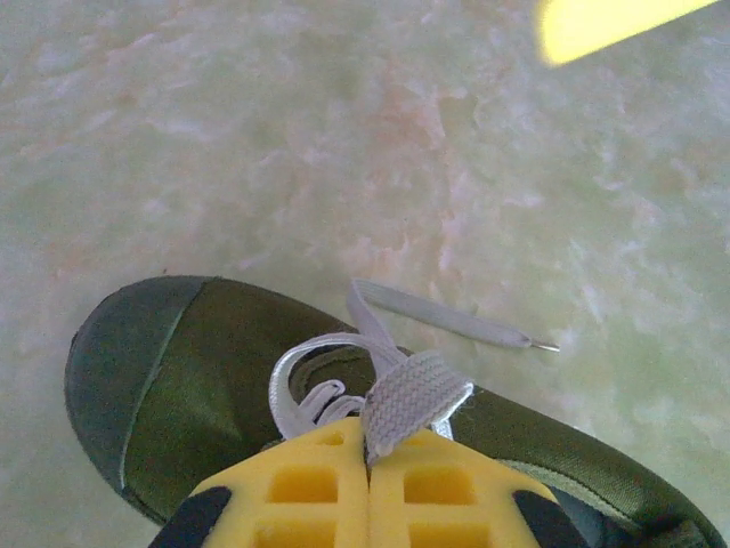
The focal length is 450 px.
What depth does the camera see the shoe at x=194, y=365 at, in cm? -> Roughly 17.6 centimetres.
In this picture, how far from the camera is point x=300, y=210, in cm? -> Roughly 25.7 centimetres.
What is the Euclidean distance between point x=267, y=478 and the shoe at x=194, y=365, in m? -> Roughly 0.121 metres.
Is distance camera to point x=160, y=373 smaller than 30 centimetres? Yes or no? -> Yes.
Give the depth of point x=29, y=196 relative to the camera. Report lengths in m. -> Roughly 0.238 metres.
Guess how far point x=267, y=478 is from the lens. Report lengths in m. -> Roughly 0.067 metres.
